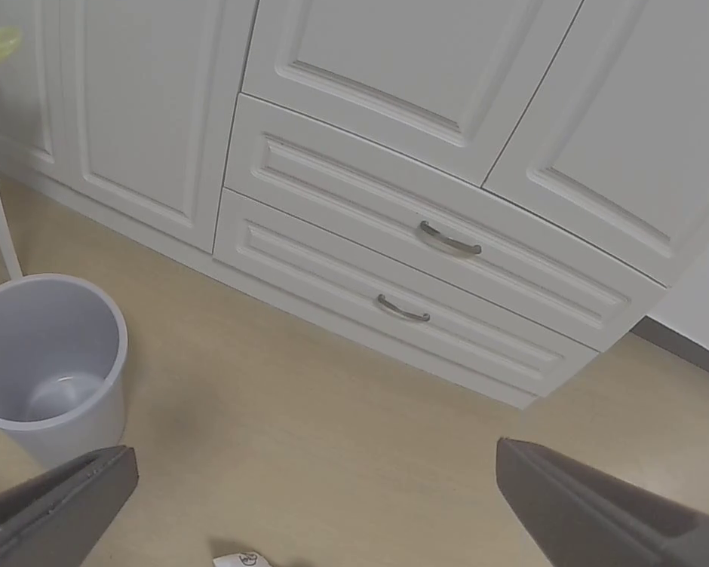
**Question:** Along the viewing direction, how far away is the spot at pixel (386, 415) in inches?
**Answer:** 30 in

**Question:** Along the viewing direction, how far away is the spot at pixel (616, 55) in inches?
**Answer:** 16 in

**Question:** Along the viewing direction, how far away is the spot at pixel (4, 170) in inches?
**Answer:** 31 in

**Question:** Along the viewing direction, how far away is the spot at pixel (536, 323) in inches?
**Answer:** 28 in

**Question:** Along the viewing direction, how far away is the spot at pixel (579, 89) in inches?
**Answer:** 18 in

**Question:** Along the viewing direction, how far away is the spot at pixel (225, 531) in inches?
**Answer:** 21 in

